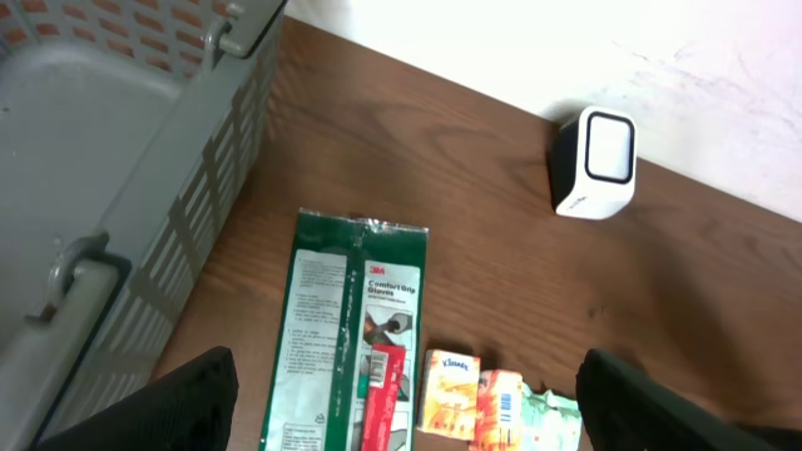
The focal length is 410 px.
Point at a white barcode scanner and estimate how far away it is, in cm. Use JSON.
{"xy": [597, 163], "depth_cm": 49.1}
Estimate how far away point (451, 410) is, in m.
0.374
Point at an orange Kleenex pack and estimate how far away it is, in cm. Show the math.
Location: (470, 396)
Opposite edges: (422, 391), (477, 397)
Apparent size = √((477 − 422)² + (397 − 391)²) = 55 px
True size ≈ 5.2 cm
Depth = focal length × true size / apparent size = 410 × 5.2 / 55 = 38.8 cm
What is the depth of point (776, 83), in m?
0.468
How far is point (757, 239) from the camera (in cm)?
63.6
